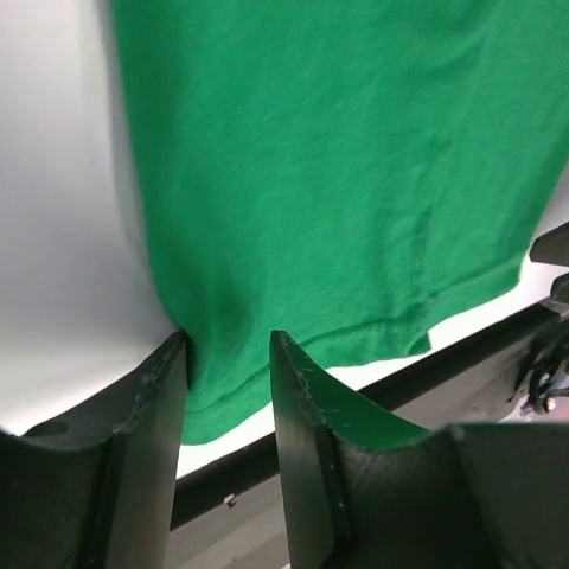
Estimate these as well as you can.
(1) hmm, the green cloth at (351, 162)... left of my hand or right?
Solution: Horizontally, the green cloth is offset from the gripper to the right.
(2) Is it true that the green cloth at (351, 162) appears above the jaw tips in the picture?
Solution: Yes.
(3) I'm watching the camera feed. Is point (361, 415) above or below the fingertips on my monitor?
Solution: In the picture, point (361, 415) is below the fingertips.
